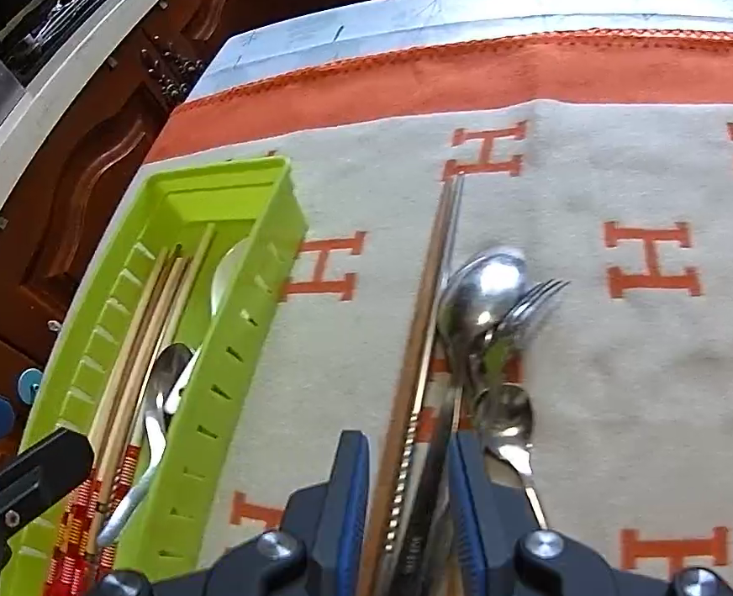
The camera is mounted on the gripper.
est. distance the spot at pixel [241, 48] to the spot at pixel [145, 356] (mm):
366
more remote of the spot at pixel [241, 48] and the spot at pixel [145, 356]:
spot at pixel [241, 48]
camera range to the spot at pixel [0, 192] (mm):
382
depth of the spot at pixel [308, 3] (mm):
896
